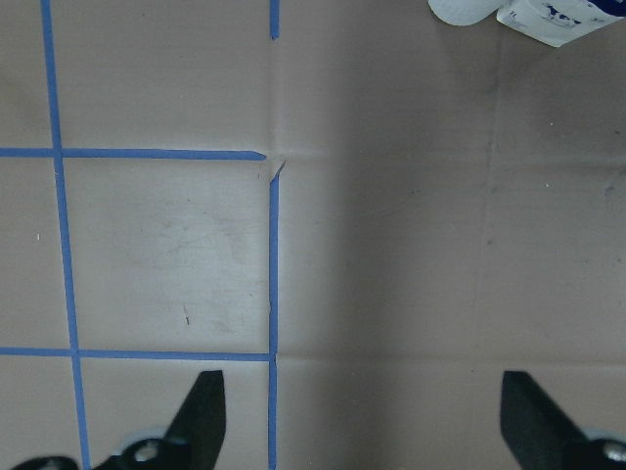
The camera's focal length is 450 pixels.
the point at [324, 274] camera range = 52.7 centimetres
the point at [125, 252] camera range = 52.6 centimetres
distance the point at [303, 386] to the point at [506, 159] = 35.4 centimetres
